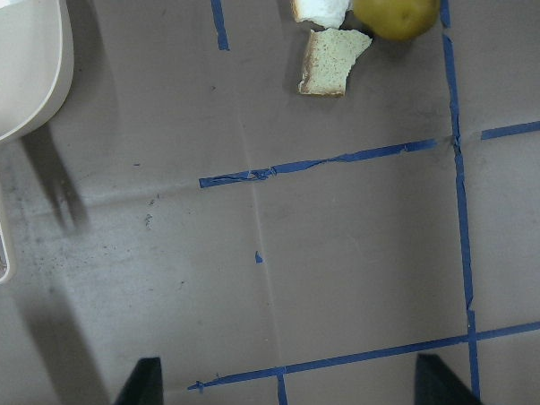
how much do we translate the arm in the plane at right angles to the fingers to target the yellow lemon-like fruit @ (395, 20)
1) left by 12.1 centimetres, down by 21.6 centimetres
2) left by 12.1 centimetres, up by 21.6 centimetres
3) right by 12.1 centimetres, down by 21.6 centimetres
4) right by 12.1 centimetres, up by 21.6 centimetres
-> 4)
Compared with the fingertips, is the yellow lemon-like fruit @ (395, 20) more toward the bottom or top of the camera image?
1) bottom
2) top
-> 2)
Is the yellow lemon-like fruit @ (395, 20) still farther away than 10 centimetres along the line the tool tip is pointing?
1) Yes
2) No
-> 1)
